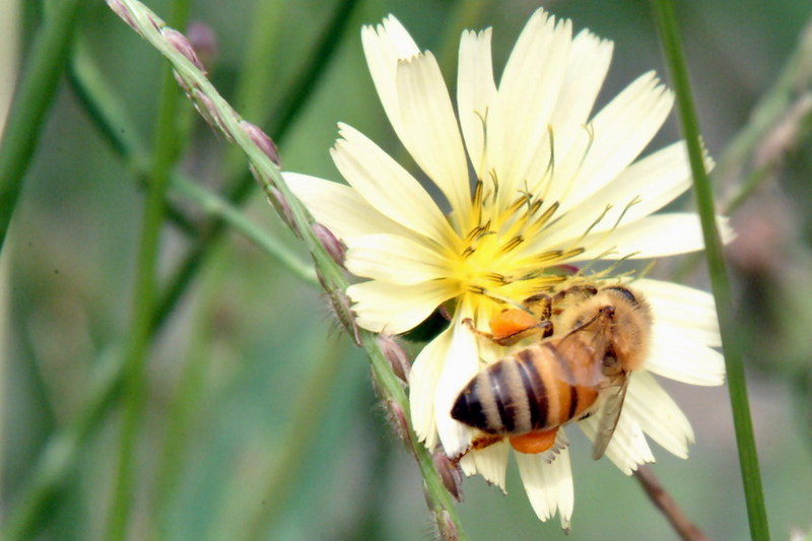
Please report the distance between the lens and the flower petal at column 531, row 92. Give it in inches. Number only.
2.6

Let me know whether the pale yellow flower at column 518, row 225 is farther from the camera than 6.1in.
No.

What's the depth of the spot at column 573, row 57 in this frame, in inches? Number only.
2.8

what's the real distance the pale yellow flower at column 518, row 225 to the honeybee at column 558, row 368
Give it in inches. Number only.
0.4

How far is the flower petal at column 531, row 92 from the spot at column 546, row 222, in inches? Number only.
0.3

